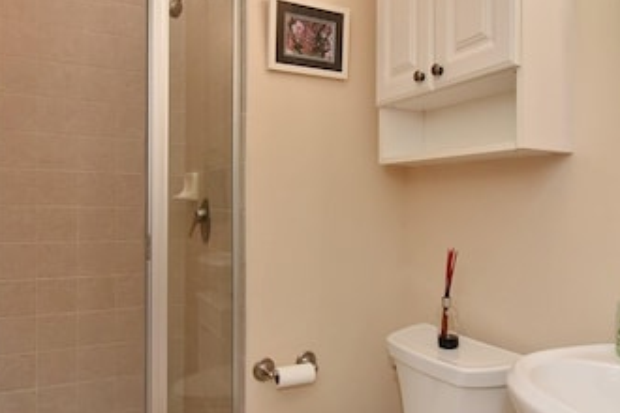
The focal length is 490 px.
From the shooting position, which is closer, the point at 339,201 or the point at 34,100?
the point at 339,201

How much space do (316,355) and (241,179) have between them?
2.09 feet

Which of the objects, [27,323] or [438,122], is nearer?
[438,122]

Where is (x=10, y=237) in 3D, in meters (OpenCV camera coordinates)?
(-1.29, 0.14, 2.21)

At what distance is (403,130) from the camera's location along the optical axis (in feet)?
5.50

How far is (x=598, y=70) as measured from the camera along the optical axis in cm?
114

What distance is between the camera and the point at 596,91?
45.1 inches

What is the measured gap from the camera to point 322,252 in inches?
65.6

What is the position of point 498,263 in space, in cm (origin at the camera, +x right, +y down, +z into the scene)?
(56, 17, 141)

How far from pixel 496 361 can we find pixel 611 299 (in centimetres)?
32

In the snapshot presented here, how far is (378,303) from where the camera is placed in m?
1.75

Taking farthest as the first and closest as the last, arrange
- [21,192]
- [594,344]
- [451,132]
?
[21,192] > [451,132] > [594,344]

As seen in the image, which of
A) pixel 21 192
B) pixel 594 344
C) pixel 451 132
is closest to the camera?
pixel 594 344

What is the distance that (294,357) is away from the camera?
161cm

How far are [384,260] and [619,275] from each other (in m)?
0.80

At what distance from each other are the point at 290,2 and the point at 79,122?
4.06ft

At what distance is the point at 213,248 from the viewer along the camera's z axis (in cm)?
167

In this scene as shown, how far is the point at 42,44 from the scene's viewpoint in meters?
2.26

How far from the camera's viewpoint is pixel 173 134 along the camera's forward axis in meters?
1.60

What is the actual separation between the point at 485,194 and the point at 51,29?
6.60 ft

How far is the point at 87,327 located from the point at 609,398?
2.12m

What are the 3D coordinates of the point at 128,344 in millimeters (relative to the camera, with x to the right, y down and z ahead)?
(-838, 647, 2348)

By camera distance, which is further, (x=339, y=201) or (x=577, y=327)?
(x=339, y=201)
